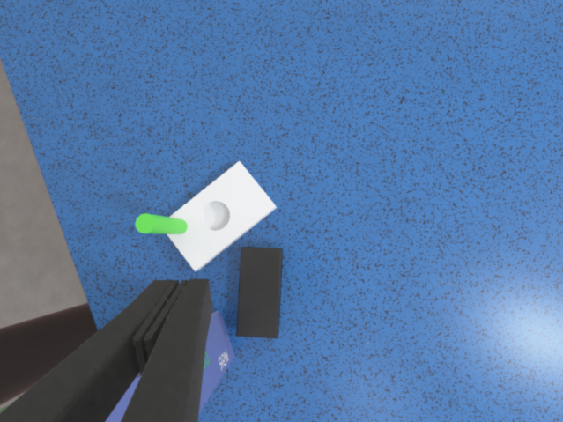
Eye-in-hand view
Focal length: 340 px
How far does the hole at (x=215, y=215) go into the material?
9 millimetres.
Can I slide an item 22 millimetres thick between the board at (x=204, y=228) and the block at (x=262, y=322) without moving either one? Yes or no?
No.
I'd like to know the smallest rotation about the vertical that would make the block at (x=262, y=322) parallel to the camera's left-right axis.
87 degrees.
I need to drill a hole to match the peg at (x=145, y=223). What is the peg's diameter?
15 millimetres.
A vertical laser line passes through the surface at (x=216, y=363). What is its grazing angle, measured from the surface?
0 degrees.
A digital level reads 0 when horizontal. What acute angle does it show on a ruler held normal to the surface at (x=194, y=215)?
90 degrees.
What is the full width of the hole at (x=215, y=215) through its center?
28 millimetres.
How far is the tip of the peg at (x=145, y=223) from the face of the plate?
69 millimetres.
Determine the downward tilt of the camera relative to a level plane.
84 degrees.
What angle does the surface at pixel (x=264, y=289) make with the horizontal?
0 degrees.
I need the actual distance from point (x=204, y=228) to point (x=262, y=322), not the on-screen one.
101 millimetres.
